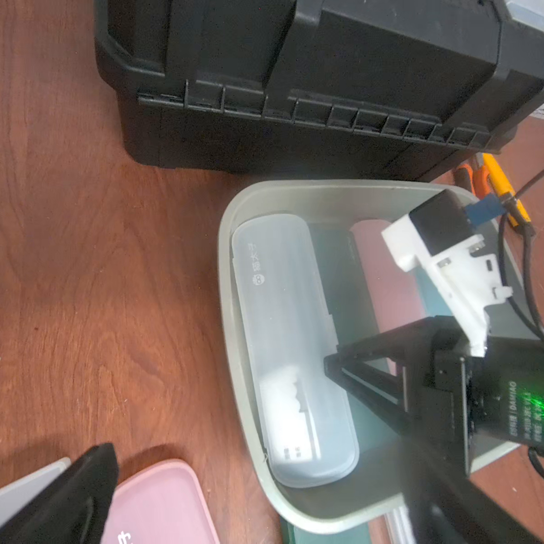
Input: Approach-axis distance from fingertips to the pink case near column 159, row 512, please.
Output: Moving straight along its axis, the tool tip reaches the level of the pink case near column 159, row 512 after 6.1 centimetres.
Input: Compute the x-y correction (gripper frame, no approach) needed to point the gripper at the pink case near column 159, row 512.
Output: To line the gripper up with the pink case near column 159, row 512 in its own frame, it should move 7.2 centimetres left and 14.7 centimetres down.
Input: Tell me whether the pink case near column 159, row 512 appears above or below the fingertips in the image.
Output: In the image, the pink case near column 159, row 512 is below the fingertips.
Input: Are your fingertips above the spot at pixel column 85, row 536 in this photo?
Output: Yes.
